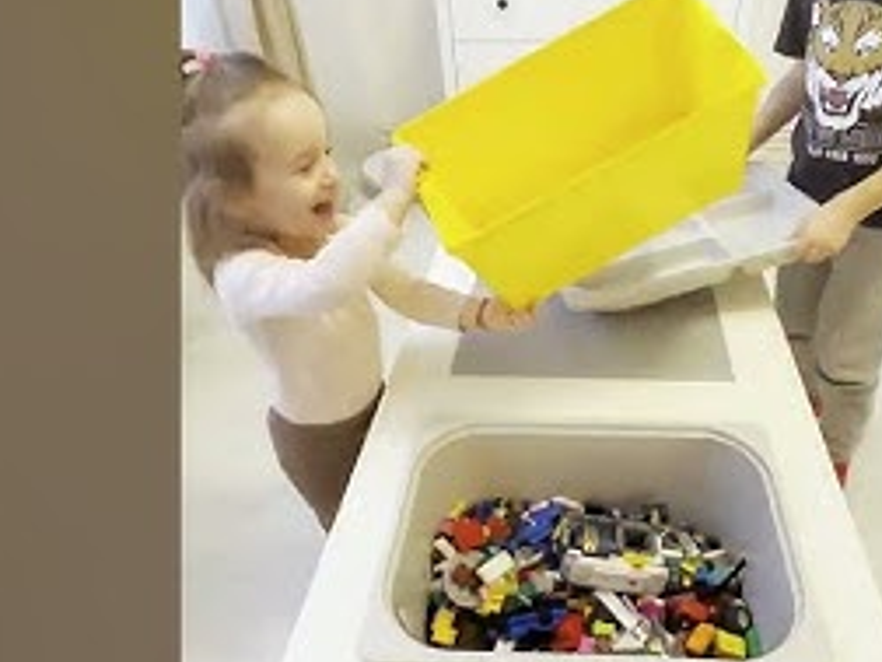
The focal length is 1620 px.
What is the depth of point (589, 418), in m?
1.675
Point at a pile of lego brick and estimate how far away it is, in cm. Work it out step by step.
Pixel: (586, 583)
Edges: (432, 569), (743, 600)
Span in the image = √((743 - 432)² + (600 - 569)²) = 313 px
True span ≈ 29.8 cm
Depth = focal length × true span / span in the image = 1620 × 29.8 / 313 = 154.2 cm
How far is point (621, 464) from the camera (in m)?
1.678
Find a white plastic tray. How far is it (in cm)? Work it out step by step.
Pixel: (701, 246)
Edges: (575, 309), (810, 197)
Span in the image = √((810 - 575)² + (309 - 197)²) = 260 px
True span ≈ 32.3 cm
Depth = focal length × true span / span in the image = 1620 × 32.3 / 260 = 201.3 cm
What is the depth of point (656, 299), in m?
1.923
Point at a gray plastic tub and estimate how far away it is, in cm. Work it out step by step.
Pixel: (603, 478)
Edges: (397, 530), (792, 548)
Span in the image = √((792 - 397)² + (548 - 530)²) = 395 px
True span ≈ 39.8 cm
Depth = focal length × true span / span in the image = 1620 × 39.8 / 395 = 163.2 cm
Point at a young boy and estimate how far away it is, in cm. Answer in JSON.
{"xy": [866, 89], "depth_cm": 187.3}
